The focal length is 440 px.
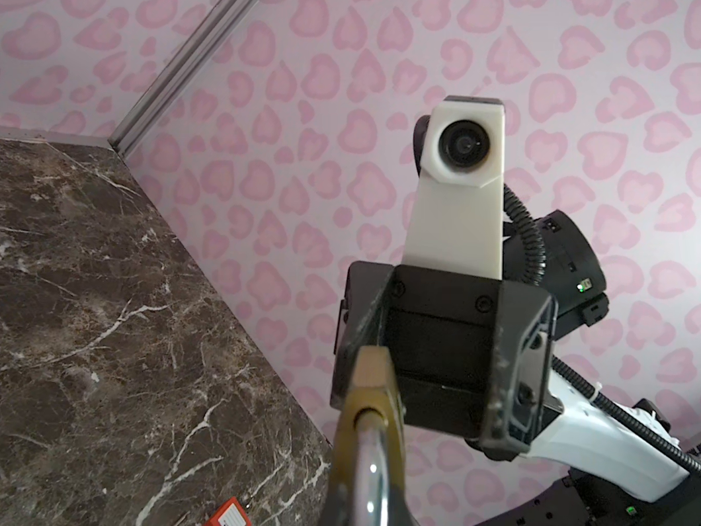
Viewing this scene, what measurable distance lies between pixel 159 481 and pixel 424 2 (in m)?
0.730

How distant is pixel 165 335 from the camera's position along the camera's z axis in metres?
0.634

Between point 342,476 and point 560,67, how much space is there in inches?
29.52

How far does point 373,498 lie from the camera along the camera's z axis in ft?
0.262

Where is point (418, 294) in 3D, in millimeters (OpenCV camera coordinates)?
(31, 14, 205)

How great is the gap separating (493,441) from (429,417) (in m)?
0.067

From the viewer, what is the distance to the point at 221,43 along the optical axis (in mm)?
799

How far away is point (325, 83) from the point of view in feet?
2.520

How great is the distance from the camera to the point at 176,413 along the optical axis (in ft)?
1.866

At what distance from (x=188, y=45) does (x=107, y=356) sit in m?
0.521

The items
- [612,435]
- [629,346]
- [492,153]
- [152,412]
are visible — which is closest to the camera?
[492,153]

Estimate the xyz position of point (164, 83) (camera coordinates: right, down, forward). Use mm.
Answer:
(-335, -303, 805)

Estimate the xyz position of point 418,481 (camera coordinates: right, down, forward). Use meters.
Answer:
(0.127, 0.381, 0.836)

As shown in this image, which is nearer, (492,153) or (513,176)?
(492,153)

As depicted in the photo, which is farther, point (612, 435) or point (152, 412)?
point (152, 412)

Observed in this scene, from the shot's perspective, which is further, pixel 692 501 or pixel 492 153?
pixel 692 501

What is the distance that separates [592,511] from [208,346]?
1.745ft

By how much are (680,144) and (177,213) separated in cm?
86.9

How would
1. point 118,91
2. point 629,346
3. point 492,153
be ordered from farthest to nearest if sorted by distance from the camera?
point 118,91
point 629,346
point 492,153

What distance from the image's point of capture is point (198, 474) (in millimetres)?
542

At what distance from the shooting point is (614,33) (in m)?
0.654

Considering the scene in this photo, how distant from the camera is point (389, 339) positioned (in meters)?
0.211

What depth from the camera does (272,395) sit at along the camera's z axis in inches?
29.16
